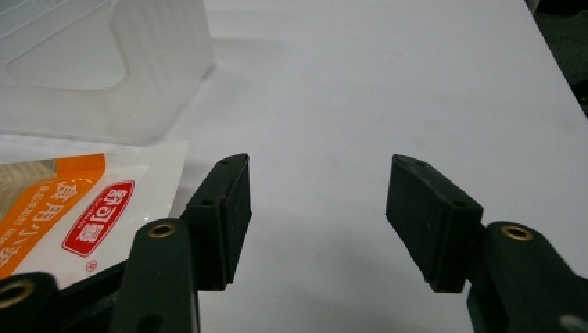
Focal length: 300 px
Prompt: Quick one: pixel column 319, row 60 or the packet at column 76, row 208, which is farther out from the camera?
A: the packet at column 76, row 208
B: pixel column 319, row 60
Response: B

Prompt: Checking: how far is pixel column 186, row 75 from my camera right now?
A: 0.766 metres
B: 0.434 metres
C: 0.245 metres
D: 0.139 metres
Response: C

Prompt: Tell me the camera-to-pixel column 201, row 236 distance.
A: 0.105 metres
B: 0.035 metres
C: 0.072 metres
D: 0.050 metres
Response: C

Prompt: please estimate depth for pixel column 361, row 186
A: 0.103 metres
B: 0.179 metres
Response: B

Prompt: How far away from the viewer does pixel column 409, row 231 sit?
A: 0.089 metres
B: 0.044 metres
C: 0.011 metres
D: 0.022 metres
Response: A

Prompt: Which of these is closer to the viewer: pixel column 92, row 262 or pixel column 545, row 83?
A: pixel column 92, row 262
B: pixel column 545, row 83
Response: A

